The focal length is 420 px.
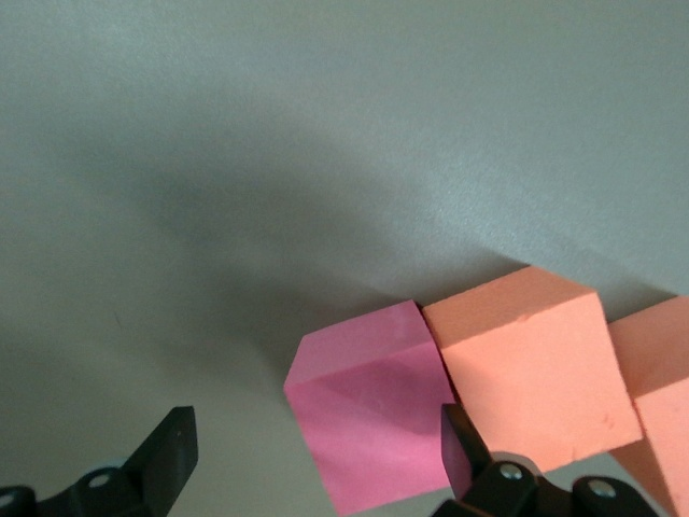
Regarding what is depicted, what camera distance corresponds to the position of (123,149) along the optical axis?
0.202m

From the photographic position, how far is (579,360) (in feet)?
0.486

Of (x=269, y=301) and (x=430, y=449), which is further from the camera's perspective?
(x=269, y=301)

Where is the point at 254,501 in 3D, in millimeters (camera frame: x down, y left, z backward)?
(134, 51, -229)

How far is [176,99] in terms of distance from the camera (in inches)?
7.77

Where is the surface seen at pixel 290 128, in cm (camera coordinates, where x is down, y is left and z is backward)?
(-6.2, 2.7, -19.7)

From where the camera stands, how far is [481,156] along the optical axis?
195mm

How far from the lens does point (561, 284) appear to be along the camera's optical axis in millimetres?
163

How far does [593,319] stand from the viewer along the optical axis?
0.479 feet

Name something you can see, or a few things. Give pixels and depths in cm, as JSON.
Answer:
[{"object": "orange block", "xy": [528, 361], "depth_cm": 15.0}, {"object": "magenta block", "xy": [371, 415], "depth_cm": 15.6}]

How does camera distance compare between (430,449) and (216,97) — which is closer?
(430,449)

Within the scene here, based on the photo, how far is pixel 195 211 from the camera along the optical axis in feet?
0.674

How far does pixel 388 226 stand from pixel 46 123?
0.572 feet

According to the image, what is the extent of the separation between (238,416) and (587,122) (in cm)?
22.6

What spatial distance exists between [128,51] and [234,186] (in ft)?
0.262

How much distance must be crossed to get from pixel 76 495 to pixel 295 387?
74 mm

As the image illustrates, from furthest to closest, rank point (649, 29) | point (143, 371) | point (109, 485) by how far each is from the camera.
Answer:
point (143, 371) > point (649, 29) > point (109, 485)

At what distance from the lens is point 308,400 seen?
156 millimetres
